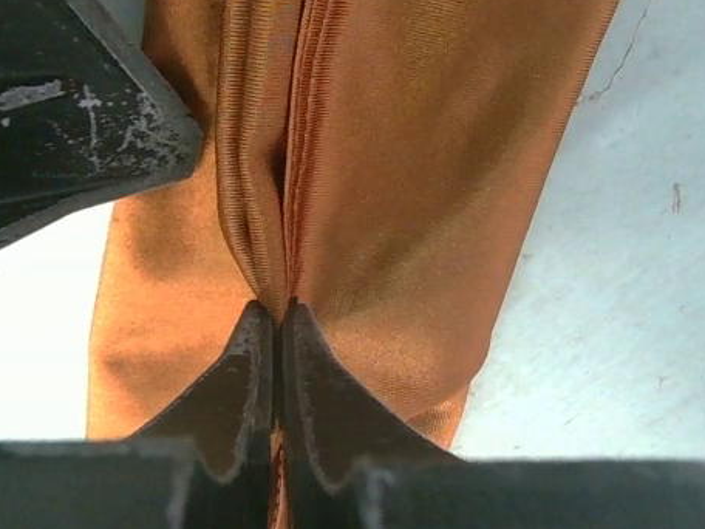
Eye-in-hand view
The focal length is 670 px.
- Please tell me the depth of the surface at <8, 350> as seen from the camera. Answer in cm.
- 15.7 cm.
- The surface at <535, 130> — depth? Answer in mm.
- 141 mm.
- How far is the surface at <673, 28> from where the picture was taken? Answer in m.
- 0.142 m.
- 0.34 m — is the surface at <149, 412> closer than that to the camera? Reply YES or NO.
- YES.
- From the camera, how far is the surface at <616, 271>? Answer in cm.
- 16.9 cm.
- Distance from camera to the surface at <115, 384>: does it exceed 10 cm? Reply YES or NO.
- YES.
